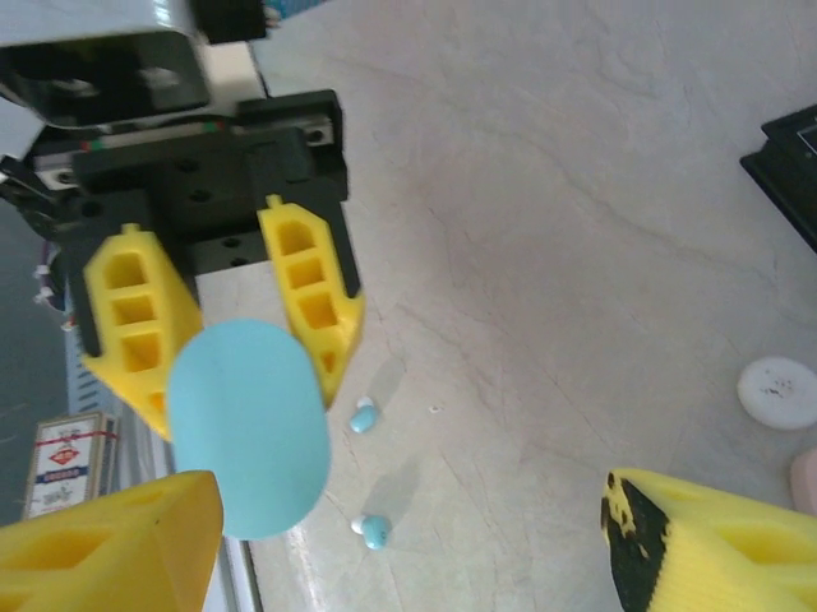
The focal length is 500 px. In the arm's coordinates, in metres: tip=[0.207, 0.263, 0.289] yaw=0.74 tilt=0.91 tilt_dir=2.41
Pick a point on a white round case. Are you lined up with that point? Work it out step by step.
White round case: pixel (779, 392)
Going straight down, the gripper lands at: (458, 531)
Error right in the image ≈ 0.214 m
Error up in the image ≈ 0.081 m
Image right, in the arm's axes = (cos(yaw), sin(yaw)) = (cos(0.74), sin(0.74)) = (0.738, 0.674)
Image up, in the arm's axes = (-sin(yaw), cos(yaw)) = (-0.674, 0.738)
Move = error right × image right + error up × image up = 0.214 × (0.738, 0.674) + 0.081 × (-0.674, 0.738) = (0.103, 0.204) m
Goal = tip + move = (0.207, 0.263) + (0.103, 0.204) = (0.310, 0.467) m
Length of the move = √(0.103² + 0.204²) = 0.229 m
Lined up (within 0.02 m)? 0.229 ≥ 0.02, so no
